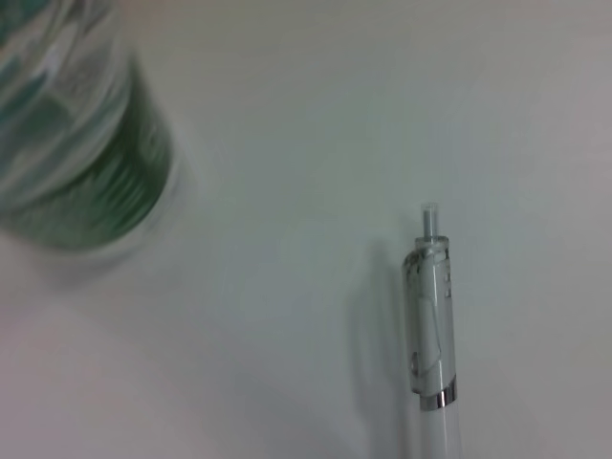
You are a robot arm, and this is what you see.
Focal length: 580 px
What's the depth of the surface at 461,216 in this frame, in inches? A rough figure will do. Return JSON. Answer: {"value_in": 9}
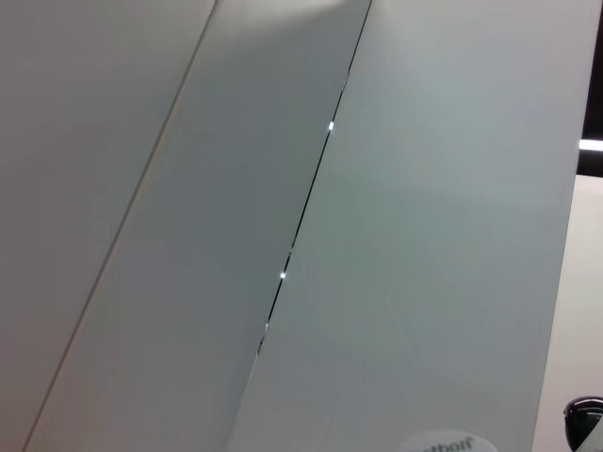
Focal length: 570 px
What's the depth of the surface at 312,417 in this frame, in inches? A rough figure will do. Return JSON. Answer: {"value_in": 32}
